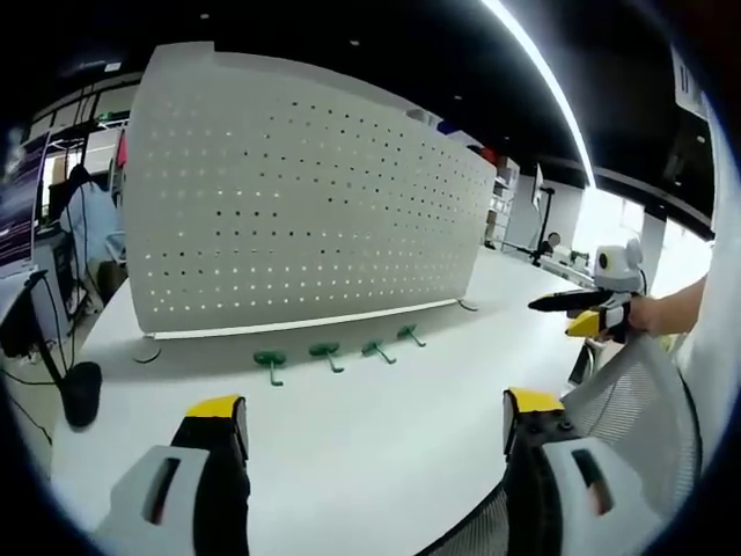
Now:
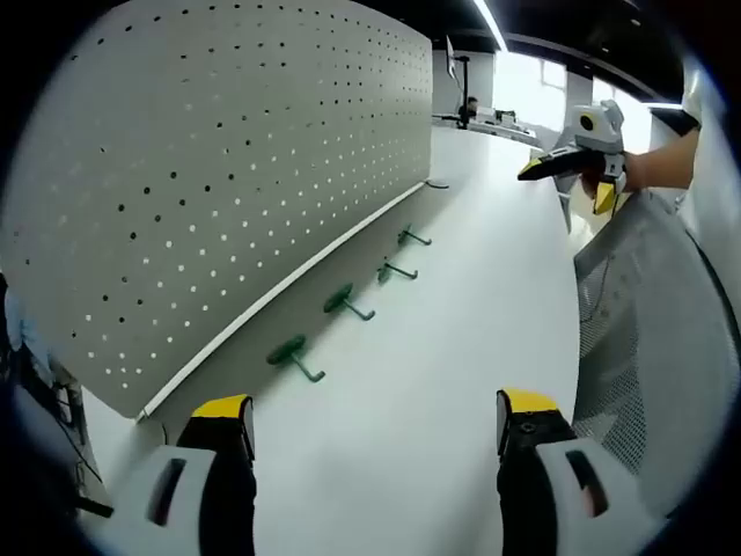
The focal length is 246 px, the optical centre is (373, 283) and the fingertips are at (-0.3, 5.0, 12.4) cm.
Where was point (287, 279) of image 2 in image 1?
[300, 323]
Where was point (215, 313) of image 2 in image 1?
[241, 312]
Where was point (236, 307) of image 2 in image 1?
[257, 319]
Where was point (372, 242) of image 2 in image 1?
[378, 328]
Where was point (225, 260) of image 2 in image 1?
[264, 284]
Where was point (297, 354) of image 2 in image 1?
[274, 366]
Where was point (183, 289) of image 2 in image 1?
[229, 284]
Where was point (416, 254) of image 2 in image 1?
[405, 349]
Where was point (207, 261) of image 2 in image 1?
[252, 277]
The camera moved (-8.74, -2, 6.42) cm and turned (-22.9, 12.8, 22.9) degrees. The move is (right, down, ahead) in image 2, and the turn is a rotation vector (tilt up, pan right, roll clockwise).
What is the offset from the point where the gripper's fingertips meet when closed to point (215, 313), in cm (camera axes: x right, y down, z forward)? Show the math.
In image 1: (241, 312)
Lens distortion: too large to triangulate
Depth by eye ≈ 21.7 cm
Right of the camera ≈ -16.5 cm
Down from the camera ≈ 3.2 cm
Offset = (right, down, depth) - fingertips = (-16.5, 3.2, 21.7) - (-0.3, 5.0, 12.4) = (-16.2, -1.8, 9.3) cm
Between the fingers? no
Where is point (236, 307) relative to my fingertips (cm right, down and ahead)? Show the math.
In image 1: (257, 319)
Lens distortion: too large to triangulate
Depth by eye ≈ 23.9 cm
Right of the camera ≈ -15.1 cm
Down from the camera ≈ 2.7 cm
Offset = (right, down, depth) - fingertips = (-15.1, 2.7, 23.9) - (-0.3, 5.0, 12.4) = (-14.8, -2.3, 11.5) cm
Between the fingers? no
